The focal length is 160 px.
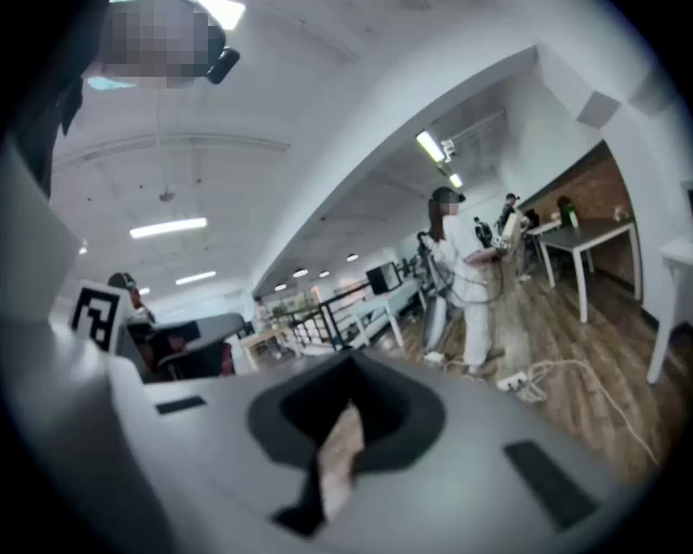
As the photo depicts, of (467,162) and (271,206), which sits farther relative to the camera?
(467,162)

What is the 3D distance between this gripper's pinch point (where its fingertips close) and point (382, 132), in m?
1.599

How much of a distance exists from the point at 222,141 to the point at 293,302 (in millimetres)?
4738

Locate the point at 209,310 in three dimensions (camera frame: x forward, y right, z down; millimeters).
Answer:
(4211, -4627, 1264)

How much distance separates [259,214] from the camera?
3.312m

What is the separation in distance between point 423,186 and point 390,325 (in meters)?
4.471

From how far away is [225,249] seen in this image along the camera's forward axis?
4.465 metres

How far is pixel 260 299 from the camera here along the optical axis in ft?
12.040

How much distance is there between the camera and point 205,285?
431.6cm

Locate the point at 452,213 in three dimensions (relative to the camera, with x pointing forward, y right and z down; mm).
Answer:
(1078, 756, -435)

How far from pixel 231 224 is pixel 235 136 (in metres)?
2.594

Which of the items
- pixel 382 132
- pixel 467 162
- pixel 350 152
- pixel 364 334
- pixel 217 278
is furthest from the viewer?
pixel 217 278

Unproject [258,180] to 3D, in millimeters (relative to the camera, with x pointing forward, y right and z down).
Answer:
(2577, -1765, -1717)

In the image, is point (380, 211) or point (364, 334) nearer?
point (364, 334)

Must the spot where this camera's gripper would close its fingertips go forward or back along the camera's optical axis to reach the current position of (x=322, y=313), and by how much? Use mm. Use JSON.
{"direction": "forward", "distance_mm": 2441}

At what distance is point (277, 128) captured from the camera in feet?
5.449

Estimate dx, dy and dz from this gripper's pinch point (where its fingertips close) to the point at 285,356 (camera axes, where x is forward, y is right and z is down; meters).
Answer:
(3.341, -1.579, 1.982)

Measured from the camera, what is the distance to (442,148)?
246.3 cm

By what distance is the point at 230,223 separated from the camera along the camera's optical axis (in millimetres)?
3393

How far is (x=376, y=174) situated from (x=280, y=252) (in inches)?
108.61

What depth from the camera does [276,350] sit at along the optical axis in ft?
11.711

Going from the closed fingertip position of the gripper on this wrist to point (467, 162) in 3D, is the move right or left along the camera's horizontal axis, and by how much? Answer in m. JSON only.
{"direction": "right", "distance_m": 3.257}

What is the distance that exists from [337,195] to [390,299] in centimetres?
152.0

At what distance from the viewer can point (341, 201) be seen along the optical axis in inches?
160.85

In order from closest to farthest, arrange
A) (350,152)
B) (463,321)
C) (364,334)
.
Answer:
(350,152) < (463,321) < (364,334)

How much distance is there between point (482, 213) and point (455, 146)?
3397 mm
